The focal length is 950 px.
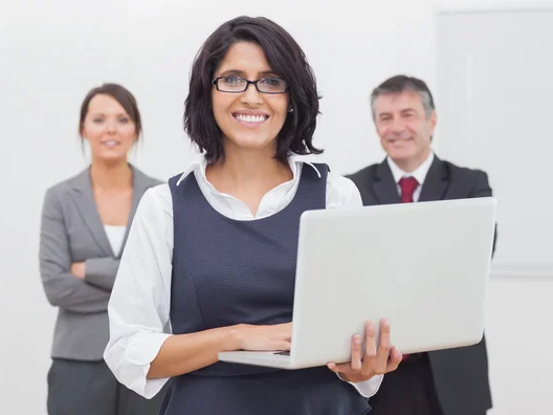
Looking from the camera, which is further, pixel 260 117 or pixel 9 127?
pixel 9 127

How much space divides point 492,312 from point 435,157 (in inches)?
56.6

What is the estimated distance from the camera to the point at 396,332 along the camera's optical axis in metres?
1.68

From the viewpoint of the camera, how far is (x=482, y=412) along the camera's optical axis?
330 cm

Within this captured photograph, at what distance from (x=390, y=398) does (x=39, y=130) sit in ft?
8.79

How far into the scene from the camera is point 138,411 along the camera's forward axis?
3339 mm

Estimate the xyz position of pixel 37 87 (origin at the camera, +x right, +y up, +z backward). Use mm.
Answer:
(-1263, 633, -5028)

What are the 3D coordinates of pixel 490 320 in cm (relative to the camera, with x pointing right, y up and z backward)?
(106, -56, -470)

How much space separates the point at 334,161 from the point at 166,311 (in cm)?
303

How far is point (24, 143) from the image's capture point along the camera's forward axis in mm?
5025

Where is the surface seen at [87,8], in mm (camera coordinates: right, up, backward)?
(-1009, 1060, -5085)

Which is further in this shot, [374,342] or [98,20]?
[98,20]

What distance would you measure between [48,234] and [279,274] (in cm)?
195

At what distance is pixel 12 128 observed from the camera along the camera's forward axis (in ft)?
16.4

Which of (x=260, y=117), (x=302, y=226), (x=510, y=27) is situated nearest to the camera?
(x=302, y=226)

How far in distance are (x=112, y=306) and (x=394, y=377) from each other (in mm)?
1584

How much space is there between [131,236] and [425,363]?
5.36 feet

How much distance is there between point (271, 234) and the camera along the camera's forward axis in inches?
72.5

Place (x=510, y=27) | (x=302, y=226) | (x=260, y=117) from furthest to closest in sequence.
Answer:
(x=510, y=27), (x=260, y=117), (x=302, y=226)

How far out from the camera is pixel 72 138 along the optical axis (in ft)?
16.7

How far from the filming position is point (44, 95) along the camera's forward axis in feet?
16.5

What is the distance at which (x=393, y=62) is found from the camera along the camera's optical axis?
4.79 metres

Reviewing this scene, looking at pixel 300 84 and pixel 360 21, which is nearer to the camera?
pixel 300 84
